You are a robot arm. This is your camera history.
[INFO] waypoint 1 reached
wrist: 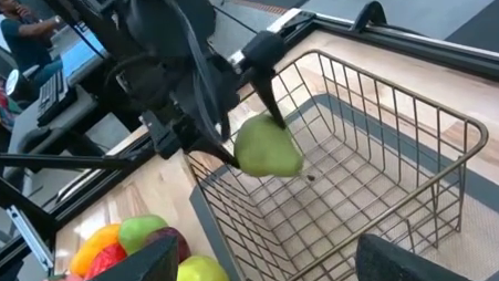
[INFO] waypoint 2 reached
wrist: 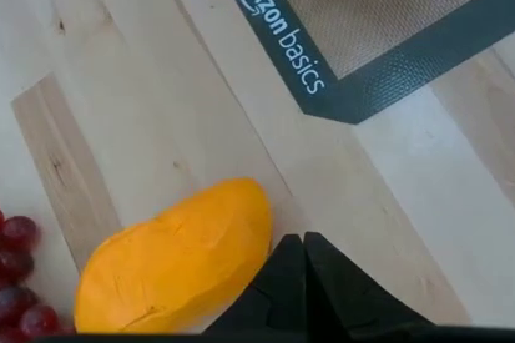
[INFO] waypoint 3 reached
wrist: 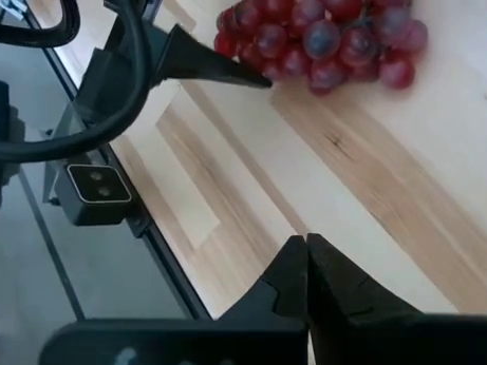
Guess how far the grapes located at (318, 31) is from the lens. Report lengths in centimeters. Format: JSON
{"value_cm": 18.5}
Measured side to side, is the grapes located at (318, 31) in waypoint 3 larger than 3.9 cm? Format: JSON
{"value": false}
